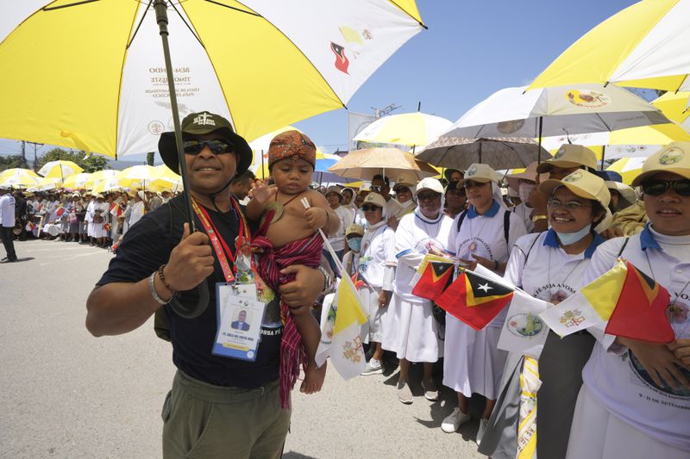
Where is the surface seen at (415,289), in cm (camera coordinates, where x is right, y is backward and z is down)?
(56, -292, 49)

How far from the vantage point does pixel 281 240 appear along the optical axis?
178 cm

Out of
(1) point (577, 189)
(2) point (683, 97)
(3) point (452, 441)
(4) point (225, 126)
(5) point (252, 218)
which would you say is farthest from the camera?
(2) point (683, 97)

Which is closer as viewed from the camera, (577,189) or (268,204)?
(268,204)

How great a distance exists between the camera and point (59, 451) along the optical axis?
9.90ft

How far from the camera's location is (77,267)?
1090cm

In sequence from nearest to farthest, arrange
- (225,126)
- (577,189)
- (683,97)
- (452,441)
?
(225,126)
(577,189)
(452,441)
(683,97)

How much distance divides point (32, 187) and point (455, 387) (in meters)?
27.1

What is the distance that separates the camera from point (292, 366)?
1.69 metres

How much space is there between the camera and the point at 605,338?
1.84 metres

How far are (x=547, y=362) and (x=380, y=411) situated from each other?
6.26 feet

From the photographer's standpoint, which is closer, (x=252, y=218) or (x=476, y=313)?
(x=252, y=218)

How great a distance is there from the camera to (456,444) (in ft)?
10.8

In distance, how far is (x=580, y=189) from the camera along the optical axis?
2.29 meters

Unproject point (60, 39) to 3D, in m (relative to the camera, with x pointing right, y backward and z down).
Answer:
(-1.34, -1.72, -0.90)

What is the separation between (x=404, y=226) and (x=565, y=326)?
2.65 meters

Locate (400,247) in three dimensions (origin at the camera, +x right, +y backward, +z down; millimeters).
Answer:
(656, -4289, 214)

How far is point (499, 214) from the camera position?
11.5 feet

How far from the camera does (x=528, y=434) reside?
2.36 m

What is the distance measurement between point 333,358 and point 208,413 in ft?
1.93

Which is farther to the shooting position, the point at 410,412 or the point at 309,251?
the point at 410,412

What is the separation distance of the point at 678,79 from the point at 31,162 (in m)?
96.2

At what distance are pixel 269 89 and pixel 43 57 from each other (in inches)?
42.9
